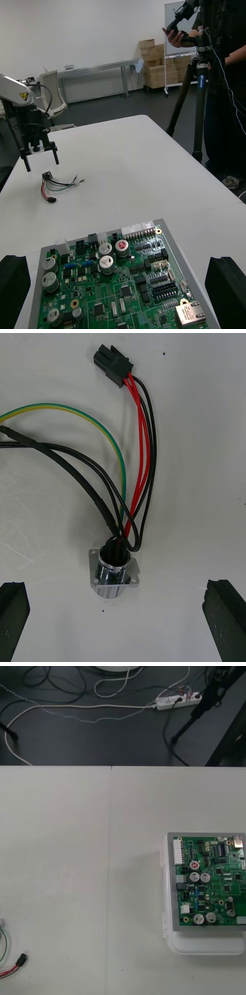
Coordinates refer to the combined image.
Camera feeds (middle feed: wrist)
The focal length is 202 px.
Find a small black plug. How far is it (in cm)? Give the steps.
Location: (112, 366)
Edge pixels: (98, 350), (126, 375)
Apparent size = sqrt((126 - 98)^2 + (375 - 350)^2) = 38 px
True size ≈ 2.4 cm
Depth = focal length * true size / apparent size = 202 * 2.4 / 38 = 12.8 cm
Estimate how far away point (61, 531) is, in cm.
14.3
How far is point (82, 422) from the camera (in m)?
0.137
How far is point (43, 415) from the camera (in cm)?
13.5
